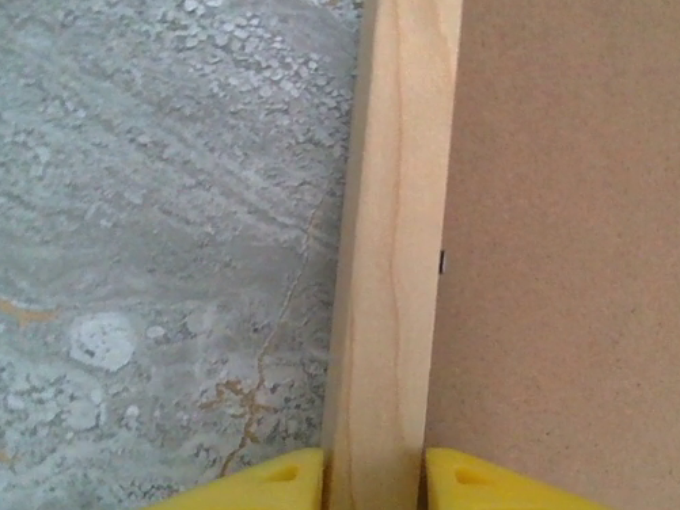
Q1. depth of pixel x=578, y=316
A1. 10.6 cm

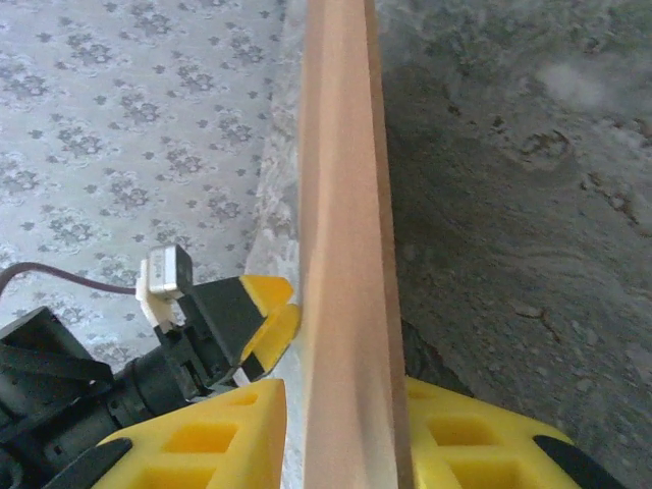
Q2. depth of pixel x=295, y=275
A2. 38.8 cm

